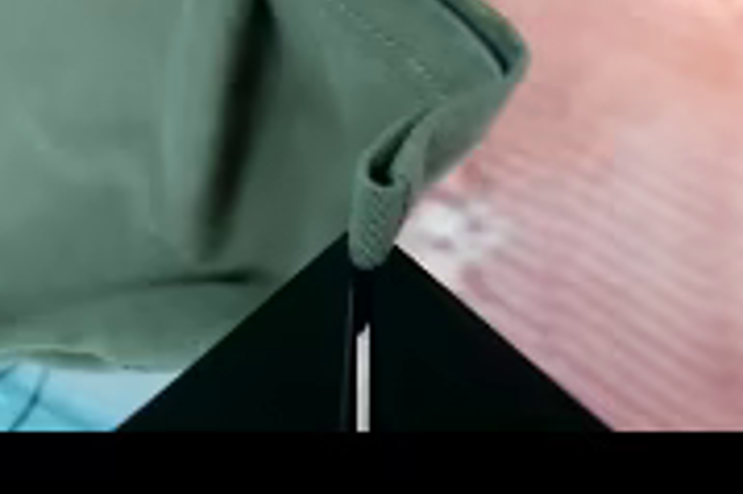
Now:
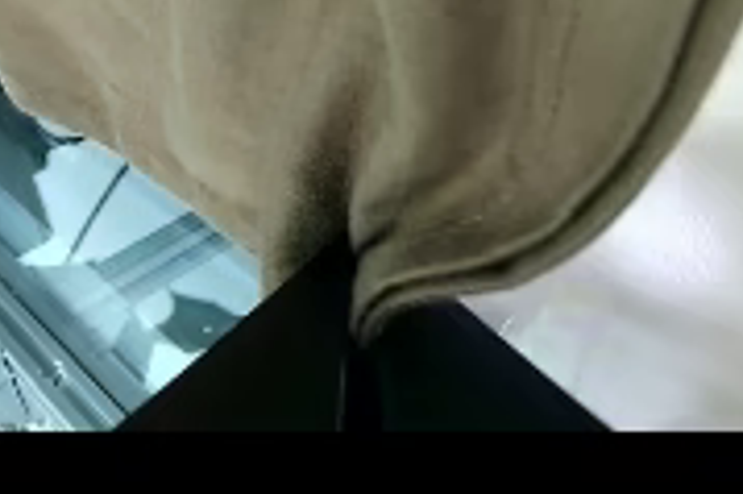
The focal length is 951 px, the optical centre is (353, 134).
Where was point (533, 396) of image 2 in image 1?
on the gripper
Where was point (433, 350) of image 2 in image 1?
on the gripper
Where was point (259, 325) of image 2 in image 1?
on the gripper
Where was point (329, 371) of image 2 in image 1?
on the gripper
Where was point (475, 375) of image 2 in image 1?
on the gripper
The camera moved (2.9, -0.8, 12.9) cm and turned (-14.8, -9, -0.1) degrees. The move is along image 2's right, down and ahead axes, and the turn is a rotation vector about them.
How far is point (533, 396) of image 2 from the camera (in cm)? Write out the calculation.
In image 1: it moves with the camera, so can't triangulate
Depth ≈ 10.8 cm
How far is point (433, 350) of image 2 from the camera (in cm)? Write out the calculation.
In image 1: it moves with the camera, so can't triangulate
Depth ≈ 11.8 cm
